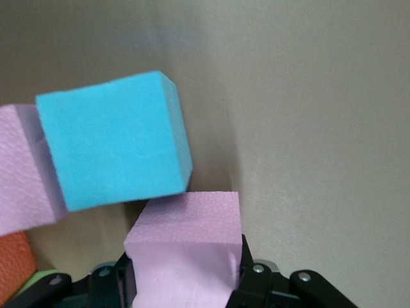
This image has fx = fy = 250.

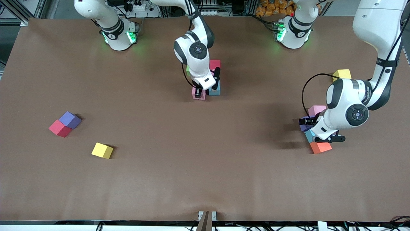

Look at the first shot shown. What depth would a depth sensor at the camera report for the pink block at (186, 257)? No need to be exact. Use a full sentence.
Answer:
The depth of the pink block at (186, 257) is 12 cm.
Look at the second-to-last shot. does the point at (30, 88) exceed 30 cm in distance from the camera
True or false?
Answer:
false
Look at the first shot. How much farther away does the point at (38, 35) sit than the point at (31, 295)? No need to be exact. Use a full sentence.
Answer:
Depth-wise, the point at (38, 35) exceeds the point at (31, 295) by 7 cm.
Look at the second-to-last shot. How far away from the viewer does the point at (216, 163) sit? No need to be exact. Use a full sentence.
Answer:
The range from the camera to the point at (216, 163) is 18 cm.
